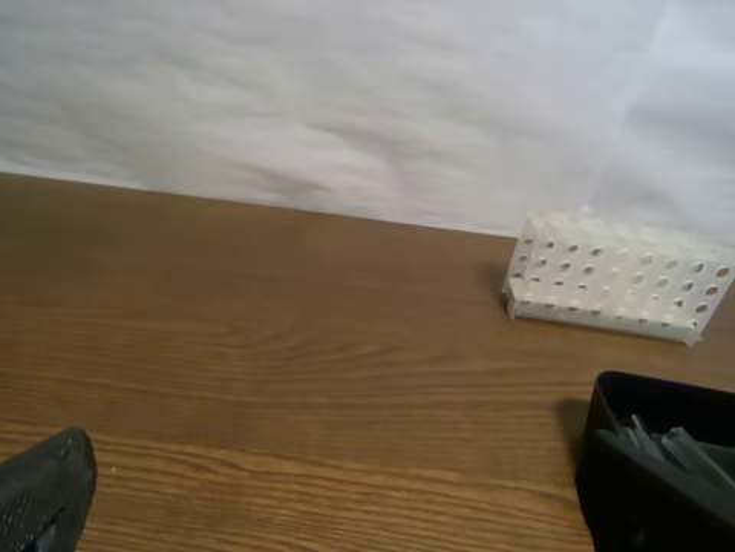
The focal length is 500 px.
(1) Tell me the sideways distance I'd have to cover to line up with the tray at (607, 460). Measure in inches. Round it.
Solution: right 2 inches
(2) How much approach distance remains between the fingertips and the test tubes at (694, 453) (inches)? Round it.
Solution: roughly 7 inches
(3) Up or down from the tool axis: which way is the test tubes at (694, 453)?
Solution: down
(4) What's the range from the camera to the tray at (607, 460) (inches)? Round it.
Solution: roughly 3 inches
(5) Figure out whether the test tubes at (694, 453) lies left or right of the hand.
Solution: right
